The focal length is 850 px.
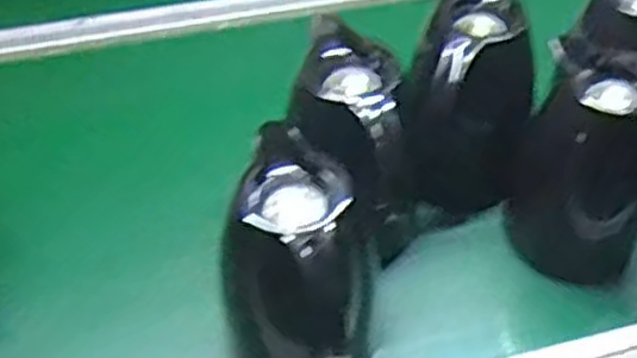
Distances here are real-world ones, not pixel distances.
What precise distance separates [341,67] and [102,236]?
366mm

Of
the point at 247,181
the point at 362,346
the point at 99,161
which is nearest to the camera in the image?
the point at 247,181

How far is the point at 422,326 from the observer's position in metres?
0.80

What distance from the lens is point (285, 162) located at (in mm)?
633

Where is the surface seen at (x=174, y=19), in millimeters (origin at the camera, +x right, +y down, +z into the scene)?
(-162, -183, 1012)

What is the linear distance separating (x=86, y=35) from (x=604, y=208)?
0.62m

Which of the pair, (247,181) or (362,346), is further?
(362,346)

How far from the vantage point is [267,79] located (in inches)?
39.42

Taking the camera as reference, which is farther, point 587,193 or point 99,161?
point 99,161

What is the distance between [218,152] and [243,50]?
0.12 m

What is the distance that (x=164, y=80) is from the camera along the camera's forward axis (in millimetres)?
1002

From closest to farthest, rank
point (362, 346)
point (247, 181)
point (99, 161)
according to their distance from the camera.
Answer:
point (247, 181), point (362, 346), point (99, 161)

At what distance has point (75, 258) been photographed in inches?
35.85

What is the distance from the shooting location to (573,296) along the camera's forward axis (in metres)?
0.80

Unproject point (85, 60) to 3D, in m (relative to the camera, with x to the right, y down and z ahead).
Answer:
(-0.263, -0.136, 1.016)

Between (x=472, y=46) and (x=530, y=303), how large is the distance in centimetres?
25.9

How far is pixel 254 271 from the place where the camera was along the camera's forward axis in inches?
26.02

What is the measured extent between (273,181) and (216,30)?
442 mm

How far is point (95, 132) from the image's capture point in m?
0.97

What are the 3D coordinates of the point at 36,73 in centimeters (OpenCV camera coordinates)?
(-30.4, -11.5, 97.6)

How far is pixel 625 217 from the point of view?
2.383 feet

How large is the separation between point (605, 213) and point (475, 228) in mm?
139
